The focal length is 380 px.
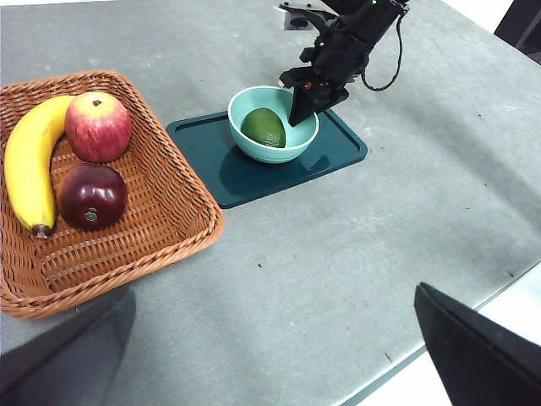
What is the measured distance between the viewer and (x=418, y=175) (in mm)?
574

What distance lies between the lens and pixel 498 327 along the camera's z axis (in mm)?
91

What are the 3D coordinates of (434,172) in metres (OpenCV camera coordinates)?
(0.240, -0.046, 0.584)

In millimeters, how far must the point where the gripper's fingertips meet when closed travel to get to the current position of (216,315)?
272

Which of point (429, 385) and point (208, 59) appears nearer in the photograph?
point (429, 385)

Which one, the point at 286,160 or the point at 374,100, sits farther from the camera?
the point at 374,100

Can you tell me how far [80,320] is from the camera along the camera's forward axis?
3.85 inches

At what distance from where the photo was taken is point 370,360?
1.237 feet

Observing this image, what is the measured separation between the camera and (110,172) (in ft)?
1.259

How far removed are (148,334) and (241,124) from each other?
0.288m

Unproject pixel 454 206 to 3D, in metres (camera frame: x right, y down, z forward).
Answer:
(0.250, 0.005, 0.544)

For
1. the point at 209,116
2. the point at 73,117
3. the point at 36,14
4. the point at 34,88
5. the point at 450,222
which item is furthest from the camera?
the point at 36,14

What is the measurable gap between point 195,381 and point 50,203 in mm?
218

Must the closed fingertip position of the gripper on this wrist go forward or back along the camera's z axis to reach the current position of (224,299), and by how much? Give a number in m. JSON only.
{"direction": "forward", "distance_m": 0.265}

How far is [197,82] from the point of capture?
2.018 feet

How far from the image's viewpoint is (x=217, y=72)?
64.4 centimetres

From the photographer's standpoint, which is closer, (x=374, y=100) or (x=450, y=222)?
(x=450, y=222)

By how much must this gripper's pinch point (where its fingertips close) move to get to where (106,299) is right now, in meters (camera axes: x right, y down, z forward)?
(-0.051, -0.002, -0.011)

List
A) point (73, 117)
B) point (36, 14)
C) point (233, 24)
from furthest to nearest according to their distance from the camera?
point (233, 24), point (36, 14), point (73, 117)

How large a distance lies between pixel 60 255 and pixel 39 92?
0.677ft

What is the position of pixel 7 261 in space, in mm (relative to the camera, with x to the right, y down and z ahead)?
(-225, 49, 321)

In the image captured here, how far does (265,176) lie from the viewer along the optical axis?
1.661ft

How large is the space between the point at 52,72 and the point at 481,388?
25.39 inches

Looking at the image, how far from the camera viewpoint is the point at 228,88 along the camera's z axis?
0.622 meters

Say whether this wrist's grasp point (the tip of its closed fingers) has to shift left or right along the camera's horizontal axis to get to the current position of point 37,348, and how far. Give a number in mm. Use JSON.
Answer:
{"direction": "left", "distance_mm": 54}

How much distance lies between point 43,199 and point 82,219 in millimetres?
41

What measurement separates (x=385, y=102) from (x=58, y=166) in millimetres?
522
